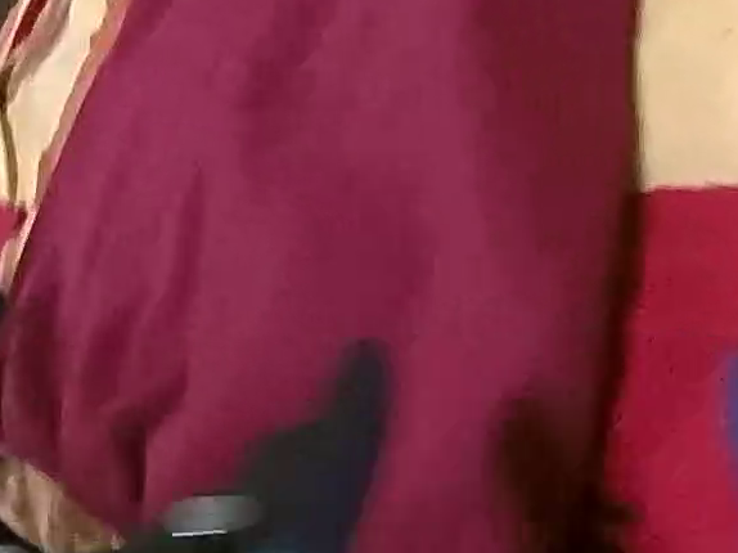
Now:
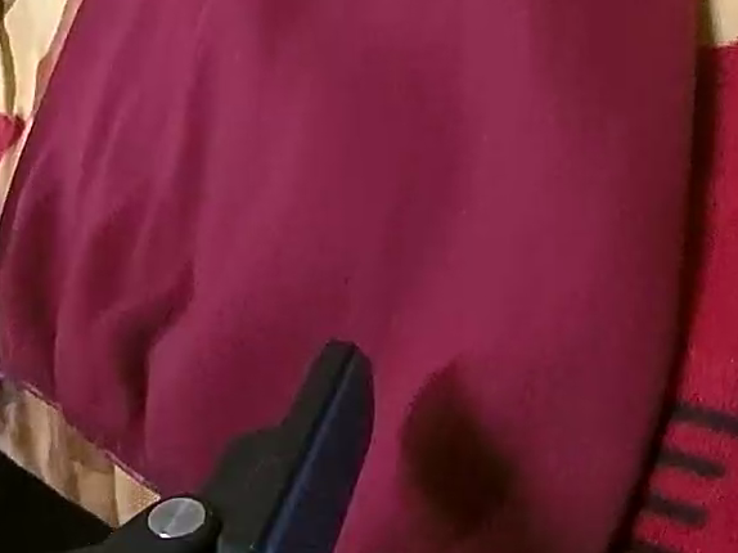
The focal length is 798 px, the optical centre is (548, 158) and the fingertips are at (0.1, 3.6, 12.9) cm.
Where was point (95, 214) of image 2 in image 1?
[95, 309]
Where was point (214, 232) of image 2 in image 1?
[204, 337]
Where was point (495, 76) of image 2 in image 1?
[449, 213]
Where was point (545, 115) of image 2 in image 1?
[490, 251]
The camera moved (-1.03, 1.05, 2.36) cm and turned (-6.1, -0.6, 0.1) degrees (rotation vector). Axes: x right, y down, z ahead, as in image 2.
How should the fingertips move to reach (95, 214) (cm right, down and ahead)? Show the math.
Match in image 1: (95, 309)
Lens distortion: too large to triangulate
Depth ≈ 25.2 cm
Right of the camera ≈ -16.2 cm
Down from the camera ≈ 2.0 cm
From the fingertips = (right, down, depth) - fingertips = (-16.2, 2.0, 25.2) - (0.1, 3.6, 12.9) = (-16.3, -1.6, 12.3) cm
Would the fingertips close on that exact spot? no
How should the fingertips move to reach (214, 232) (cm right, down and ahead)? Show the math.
Match in image 1: (204, 337)
Lens distortion: too large to triangulate
Depth ≈ 21.2 cm
Right of the camera ≈ -9.5 cm
Down from the camera ≈ 2.1 cm
From the fingertips = (right, down, depth) - fingertips = (-9.5, 2.1, 21.2) - (0.1, 3.6, 12.9) = (-9.6, -1.5, 8.3) cm
Would the fingertips close on that exact spot? no
